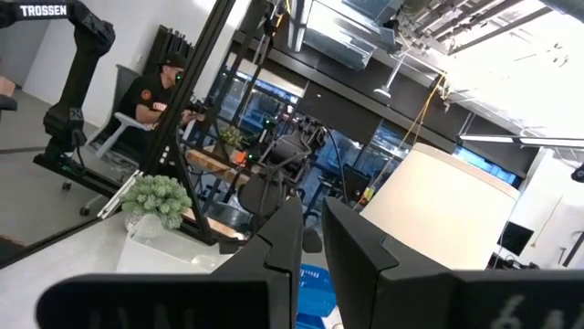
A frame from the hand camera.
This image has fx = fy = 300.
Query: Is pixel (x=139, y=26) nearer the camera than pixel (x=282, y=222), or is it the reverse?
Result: pixel (x=282, y=222)
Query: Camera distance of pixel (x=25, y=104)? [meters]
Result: 3.23
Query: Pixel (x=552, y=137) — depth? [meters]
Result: 3.92
